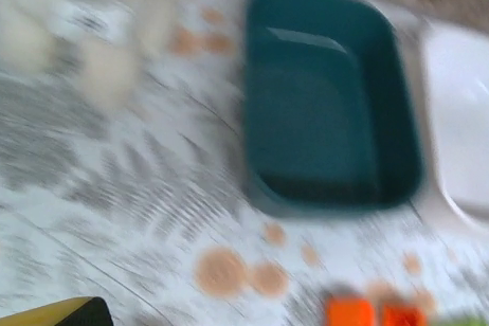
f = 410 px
> Tell me if the dark teal plastic tub at [333, 144] is on the right or left side of the gripper as shown in the photo. Answer in JSON.
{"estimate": "right"}
> Does 50 centimetres of forward motion overshoot the dark teal plastic tub at [333, 144], in terms of where the gripper's fingertips end up? Answer in JSON.
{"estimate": true}
